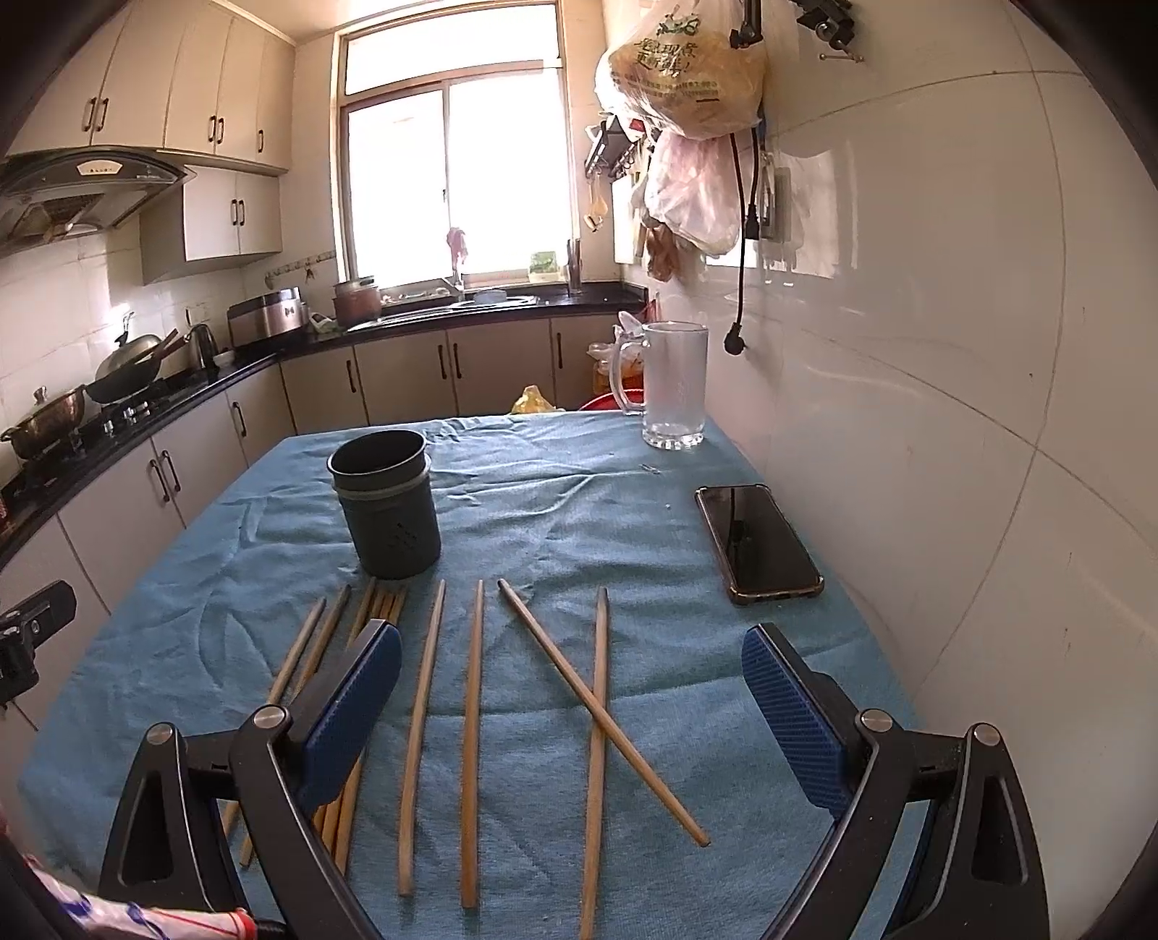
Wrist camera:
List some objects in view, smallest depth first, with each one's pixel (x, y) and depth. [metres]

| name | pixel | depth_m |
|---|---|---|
| wooden chopstick | [469, 846] | 0.161 |
| wooden chopstick | [331, 811] | 0.167 |
| wooden chopstick | [407, 810] | 0.176 |
| wooden chopstick | [349, 793] | 0.178 |
| wooden chopstick | [597, 753] | 0.209 |
| wooden chopstick | [598, 711] | 0.226 |
| dark gray cup | [381, 482] | 0.299 |
| black smartphone | [761, 557] | 0.338 |
| clear glass mug | [673, 411] | 0.530 |
| plastic bag | [691, 186] | 0.611 |
| plastic bag | [532, 400] | 0.964 |
| plastic bag | [661, 251] | 1.000 |
| silver rice cooker | [281, 312] | 1.373 |

